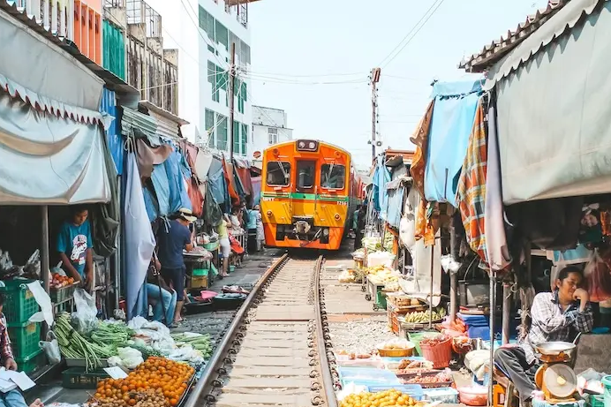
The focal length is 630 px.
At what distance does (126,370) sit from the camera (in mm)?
7145

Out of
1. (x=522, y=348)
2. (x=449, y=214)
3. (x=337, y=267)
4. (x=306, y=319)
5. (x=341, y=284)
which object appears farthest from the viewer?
(x=337, y=267)

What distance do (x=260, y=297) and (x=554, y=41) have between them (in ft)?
33.5

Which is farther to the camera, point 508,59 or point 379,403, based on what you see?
point 379,403

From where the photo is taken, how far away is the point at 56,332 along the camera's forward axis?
740 cm

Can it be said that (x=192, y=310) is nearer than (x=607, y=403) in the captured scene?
No

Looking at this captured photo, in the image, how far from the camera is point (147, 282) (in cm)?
1050

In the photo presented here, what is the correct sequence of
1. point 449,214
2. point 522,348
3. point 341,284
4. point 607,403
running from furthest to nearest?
point 341,284, point 449,214, point 522,348, point 607,403

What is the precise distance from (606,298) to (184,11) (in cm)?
2839

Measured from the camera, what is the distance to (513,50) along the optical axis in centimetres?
487

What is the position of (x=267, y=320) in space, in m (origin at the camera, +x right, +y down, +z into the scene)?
(-0.67, 2.07, 11.23)

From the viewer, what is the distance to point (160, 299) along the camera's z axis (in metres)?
10.1

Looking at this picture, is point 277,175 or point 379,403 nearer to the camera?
point 379,403

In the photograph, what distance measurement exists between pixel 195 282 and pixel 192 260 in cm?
78

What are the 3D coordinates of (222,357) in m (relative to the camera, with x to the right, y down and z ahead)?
(-1.08, 1.99, 8.23)

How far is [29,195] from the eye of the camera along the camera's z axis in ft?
16.5

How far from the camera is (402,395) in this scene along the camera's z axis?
5956mm

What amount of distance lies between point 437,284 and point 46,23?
30.8 feet

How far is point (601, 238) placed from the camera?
601cm

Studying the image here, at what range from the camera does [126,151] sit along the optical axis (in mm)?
9024

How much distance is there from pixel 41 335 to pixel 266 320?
4669 millimetres

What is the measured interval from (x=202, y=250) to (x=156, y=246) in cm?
225

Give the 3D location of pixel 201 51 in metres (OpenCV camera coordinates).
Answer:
(-5.13, -7.51, 31.07)
